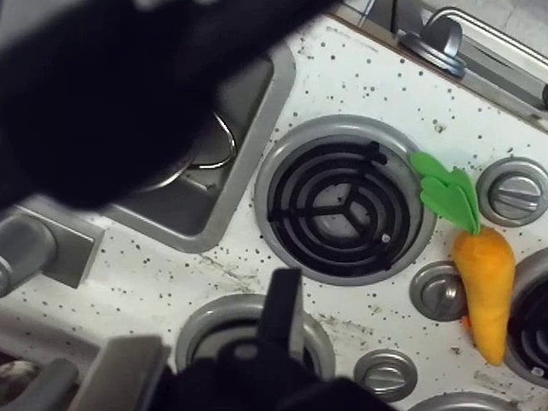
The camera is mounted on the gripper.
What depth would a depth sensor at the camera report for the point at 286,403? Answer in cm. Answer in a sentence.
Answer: By my estimate, the point at 286,403 is 9.1 cm from the camera.
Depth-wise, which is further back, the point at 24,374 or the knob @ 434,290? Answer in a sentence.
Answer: Seen from the camera, of the point at 24,374 and the knob @ 434,290 the further one is the point at 24,374.
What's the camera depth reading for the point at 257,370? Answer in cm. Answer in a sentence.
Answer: By my estimate, the point at 257,370 is 10.8 cm from the camera.
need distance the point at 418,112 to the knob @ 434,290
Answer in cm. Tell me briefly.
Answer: Straight-line distance, the point at 418,112 to the knob @ 434,290: 13.9 cm.
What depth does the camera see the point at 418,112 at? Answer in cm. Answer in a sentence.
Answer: The distance from the camera to the point at 418,112 is 40.1 cm.
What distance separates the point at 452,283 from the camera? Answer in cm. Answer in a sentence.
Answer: The distance from the camera to the point at 452,283 is 44.0 cm.
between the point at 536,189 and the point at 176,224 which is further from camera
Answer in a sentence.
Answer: Between the point at 536,189 and the point at 176,224, the more distant from the lens is the point at 176,224.
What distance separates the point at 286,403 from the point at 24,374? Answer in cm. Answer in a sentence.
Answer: In the real scene, the point at 286,403 and the point at 24,374 are separated by 51.8 cm, point to point.
